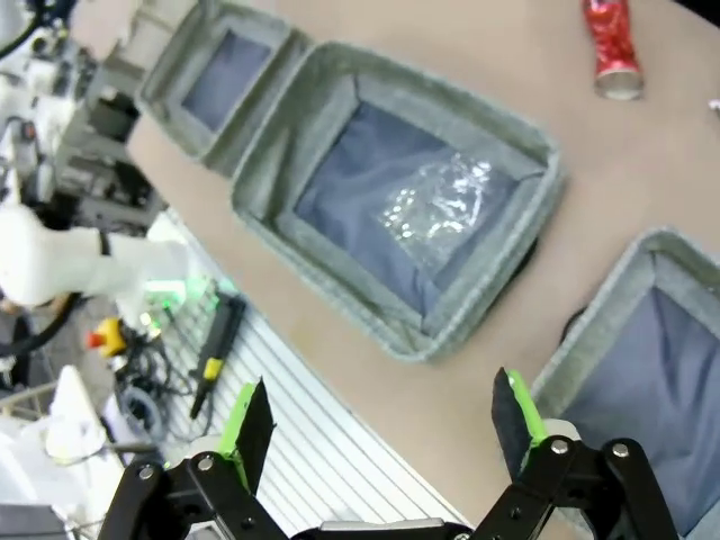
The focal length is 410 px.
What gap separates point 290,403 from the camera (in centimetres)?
64.3

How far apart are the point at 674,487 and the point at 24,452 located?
1.15 meters

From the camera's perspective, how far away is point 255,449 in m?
0.12

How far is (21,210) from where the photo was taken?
52.1cm

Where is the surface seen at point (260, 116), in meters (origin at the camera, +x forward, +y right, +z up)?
(0.485, -0.123, 0.207)

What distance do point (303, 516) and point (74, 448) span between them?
0.61 metres

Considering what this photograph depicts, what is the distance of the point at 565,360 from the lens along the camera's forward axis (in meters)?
0.32

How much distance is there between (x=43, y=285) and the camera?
1.616 feet

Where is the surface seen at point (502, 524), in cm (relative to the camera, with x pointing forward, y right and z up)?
(7.0, 2.9, -5.0)

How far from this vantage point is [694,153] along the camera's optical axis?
283mm

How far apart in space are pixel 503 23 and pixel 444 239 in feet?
0.87

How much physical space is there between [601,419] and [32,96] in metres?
1.94

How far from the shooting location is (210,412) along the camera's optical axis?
73.1 cm

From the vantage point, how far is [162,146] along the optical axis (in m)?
0.65

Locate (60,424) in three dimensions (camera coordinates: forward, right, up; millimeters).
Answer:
(808, -756, -368)

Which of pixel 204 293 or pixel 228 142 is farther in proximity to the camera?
pixel 204 293

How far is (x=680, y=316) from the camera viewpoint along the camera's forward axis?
0.28 metres

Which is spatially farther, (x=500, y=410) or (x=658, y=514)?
(x=500, y=410)

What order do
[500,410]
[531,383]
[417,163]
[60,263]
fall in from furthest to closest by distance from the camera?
[60,263] > [417,163] > [531,383] > [500,410]

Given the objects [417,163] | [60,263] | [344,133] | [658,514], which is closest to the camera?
[658,514]

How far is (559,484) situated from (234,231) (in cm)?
51.8

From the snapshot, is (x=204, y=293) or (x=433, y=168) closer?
(x=433, y=168)

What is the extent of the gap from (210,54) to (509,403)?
72.0 cm
